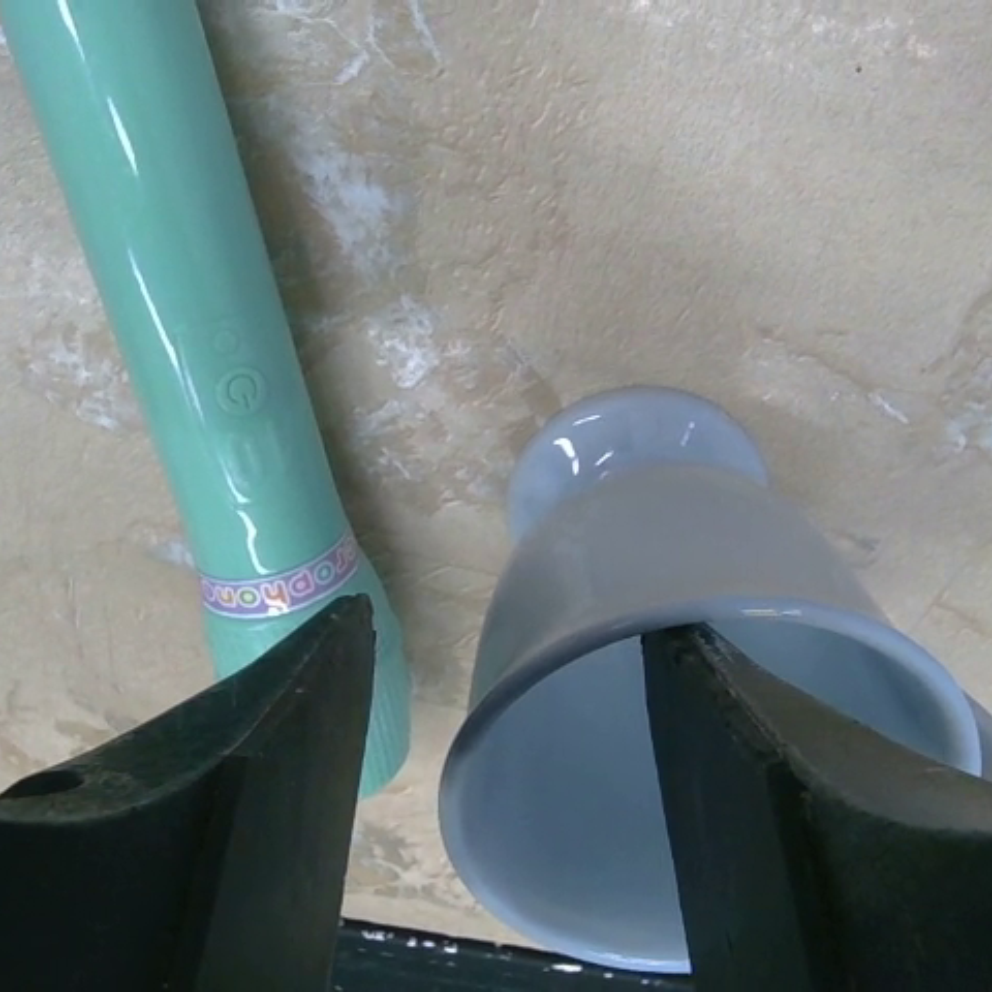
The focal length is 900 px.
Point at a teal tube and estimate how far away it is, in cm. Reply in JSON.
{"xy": [180, 311], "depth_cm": 16.6}
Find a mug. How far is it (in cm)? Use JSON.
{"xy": [658, 519], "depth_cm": 16.3}
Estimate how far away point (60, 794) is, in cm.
7.0
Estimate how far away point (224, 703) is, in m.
0.097
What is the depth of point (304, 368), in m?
0.207
